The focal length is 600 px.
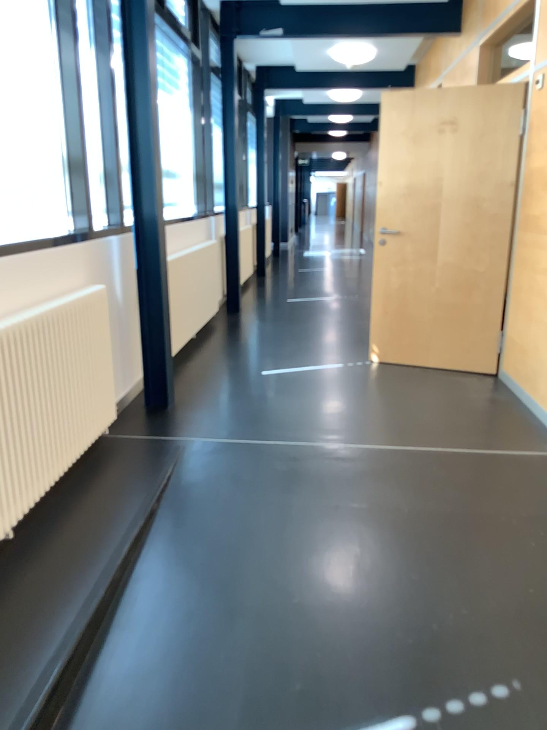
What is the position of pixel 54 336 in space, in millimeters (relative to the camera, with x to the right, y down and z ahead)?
(-917, -86, 2500)

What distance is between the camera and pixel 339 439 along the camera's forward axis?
333 centimetres

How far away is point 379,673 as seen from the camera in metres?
1.83

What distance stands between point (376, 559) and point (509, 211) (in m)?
2.86

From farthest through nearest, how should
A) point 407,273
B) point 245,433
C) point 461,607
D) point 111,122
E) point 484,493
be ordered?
point 407,273, point 111,122, point 245,433, point 484,493, point 461,607

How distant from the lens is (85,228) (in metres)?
3.43

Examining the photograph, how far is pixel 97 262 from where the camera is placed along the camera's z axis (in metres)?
3.20

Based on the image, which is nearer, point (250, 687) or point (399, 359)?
point (250, 687)

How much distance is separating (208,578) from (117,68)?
298 cm

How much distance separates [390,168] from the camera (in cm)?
443

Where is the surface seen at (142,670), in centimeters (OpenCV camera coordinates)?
(-40, 96, 184)

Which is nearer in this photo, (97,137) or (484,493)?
(484,493)

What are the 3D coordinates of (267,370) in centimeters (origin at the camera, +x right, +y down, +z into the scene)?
(-3, 10, 452)

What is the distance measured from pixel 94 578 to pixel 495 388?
10.00 feet

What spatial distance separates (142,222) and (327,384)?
167 cm

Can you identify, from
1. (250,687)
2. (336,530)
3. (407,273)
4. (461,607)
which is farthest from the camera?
(407,273)

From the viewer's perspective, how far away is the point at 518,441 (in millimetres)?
3262

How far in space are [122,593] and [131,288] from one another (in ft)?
6.69

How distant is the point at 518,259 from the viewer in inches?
160

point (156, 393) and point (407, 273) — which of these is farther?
point (407, 273)

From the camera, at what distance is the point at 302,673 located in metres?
1.83

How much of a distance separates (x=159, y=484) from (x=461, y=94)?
131 inches

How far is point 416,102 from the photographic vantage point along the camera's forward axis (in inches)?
168
